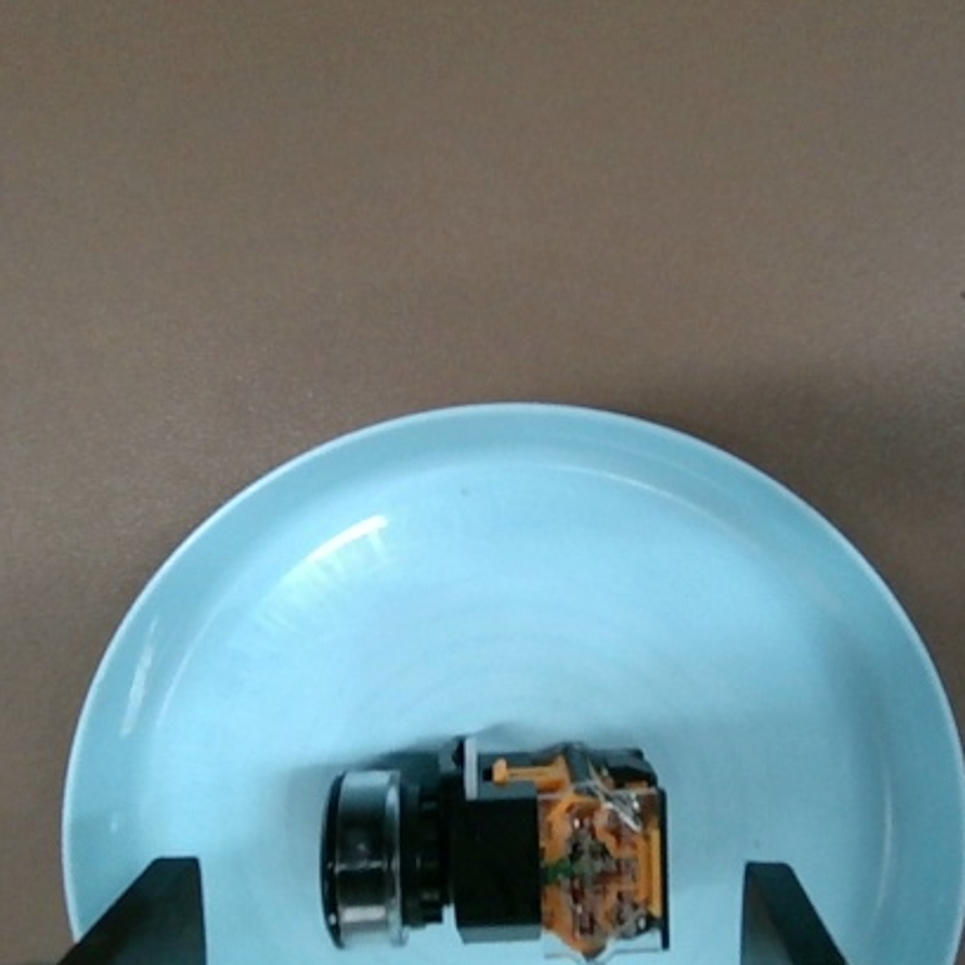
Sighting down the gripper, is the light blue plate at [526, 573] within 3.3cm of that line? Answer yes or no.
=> No.
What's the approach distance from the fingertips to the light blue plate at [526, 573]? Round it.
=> Roughly 4cm.
